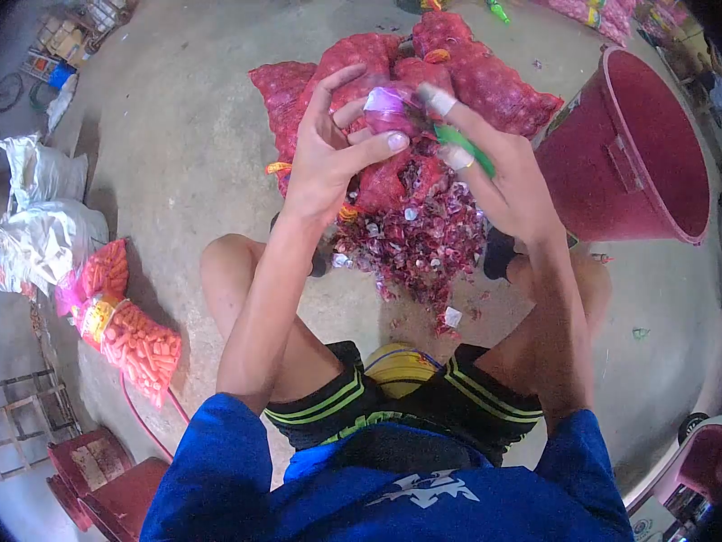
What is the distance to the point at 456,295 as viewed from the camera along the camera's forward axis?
79.6 centimetres

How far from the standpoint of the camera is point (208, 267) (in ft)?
1.09

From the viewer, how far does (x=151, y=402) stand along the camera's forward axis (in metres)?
0.76

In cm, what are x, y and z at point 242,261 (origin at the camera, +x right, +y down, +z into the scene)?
(-15.1, -1.3, 33.4)

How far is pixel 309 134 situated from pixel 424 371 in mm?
475

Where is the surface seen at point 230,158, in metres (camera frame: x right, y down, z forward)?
(-0.460, -0.402, 0.859)

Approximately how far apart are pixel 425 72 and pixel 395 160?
0.973 feet

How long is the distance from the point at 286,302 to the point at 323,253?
55.0cm

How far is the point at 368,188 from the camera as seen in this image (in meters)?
0.76

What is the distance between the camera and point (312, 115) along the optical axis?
0.772 ft

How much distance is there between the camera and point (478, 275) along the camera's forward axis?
30.99 inches

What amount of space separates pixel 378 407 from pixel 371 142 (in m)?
0.43

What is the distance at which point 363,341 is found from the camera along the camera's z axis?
83.2 cm

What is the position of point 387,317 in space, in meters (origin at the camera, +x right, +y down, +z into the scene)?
(0.079, 0.137, 0.815)

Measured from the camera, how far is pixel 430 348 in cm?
79.6

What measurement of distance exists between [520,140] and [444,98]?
3.16 inches

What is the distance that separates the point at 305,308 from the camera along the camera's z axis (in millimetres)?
857
